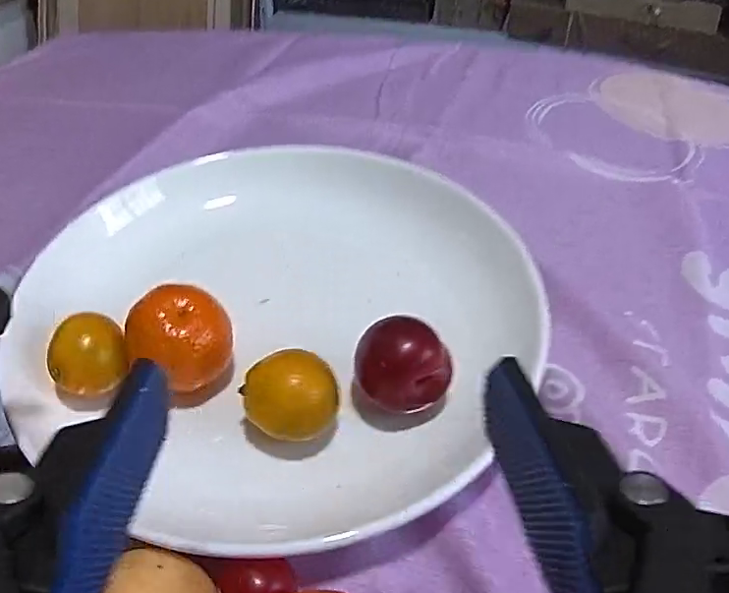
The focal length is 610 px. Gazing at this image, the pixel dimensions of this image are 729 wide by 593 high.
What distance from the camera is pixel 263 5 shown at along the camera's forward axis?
129.2 centimetres

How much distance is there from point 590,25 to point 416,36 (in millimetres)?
397

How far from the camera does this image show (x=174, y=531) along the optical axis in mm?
191

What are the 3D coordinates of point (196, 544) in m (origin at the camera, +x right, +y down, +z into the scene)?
(-0.053, 0.083, 0.183)

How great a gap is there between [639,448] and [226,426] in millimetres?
183

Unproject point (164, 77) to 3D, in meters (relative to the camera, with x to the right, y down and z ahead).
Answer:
(-0.200, -0.217, 0.554)

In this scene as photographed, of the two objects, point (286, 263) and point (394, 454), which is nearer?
point (394, 454)

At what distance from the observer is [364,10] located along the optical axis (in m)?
1.289

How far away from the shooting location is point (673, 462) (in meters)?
0.239

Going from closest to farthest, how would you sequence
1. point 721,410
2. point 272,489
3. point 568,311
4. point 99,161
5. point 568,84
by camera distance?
point 272,489 → point 721,410 → point 568,311 → point 99,161 → point 568,84

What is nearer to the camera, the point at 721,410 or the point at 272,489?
the point at 272,489

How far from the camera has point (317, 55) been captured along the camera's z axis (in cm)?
57.7

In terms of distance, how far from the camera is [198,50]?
0.607 meters

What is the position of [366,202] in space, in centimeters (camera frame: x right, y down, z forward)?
(0.2, -5.5, 35.3)

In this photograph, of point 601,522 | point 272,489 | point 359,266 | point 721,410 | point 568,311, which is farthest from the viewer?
point 359,266

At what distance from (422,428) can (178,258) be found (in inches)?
6.82

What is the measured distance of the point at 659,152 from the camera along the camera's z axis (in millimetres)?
432

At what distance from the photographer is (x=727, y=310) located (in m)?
0.307

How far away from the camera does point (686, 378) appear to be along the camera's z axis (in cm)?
27.3

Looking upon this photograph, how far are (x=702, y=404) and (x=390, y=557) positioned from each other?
0.166 m

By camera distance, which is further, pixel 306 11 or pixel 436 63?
pixel 306 11

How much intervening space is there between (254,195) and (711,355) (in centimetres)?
28.0

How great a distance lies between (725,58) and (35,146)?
1.290m
